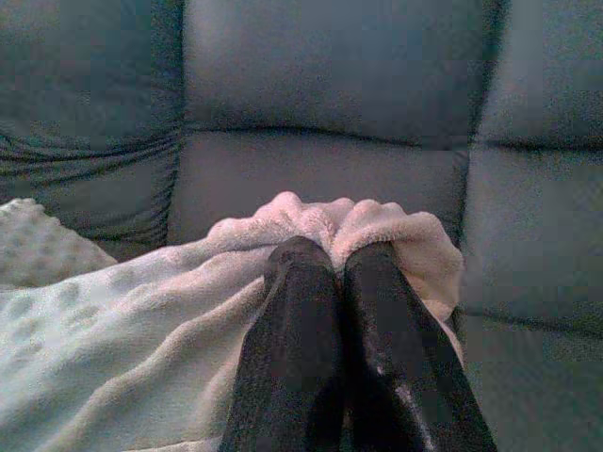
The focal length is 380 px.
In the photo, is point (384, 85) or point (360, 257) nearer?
point (360, 257)

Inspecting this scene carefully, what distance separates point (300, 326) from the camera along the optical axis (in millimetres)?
61

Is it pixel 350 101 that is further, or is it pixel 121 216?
pixel 121 216

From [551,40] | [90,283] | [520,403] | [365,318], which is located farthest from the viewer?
[551,40]

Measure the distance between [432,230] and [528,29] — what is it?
0.57 metres

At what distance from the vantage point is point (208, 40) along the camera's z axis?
2.087 feet

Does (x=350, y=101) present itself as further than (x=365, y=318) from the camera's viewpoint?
Yes

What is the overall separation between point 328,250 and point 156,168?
707mm

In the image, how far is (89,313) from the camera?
0.388 feet

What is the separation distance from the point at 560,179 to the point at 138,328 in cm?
63.1

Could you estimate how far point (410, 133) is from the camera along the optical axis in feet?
2.01

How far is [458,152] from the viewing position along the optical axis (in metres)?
0.61

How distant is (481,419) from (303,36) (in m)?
0.61

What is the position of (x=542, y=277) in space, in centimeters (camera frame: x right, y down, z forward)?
(35.0, 8.1, 55.3)

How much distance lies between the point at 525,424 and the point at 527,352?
0.396 ft

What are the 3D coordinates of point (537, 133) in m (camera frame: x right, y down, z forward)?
(0.350, -0.131, 0.564)

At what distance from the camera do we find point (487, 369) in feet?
1.60

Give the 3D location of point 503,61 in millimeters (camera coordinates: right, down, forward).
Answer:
(291, -231, 548)

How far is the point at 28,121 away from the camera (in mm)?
700

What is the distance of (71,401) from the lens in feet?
0.29

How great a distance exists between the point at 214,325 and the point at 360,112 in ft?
1.83

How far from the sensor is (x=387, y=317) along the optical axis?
0.209 feet

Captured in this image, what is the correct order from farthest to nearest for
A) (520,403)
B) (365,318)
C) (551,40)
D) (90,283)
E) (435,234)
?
(551,40) → (520,403) → (90,283) → (435,234) → (365,318)
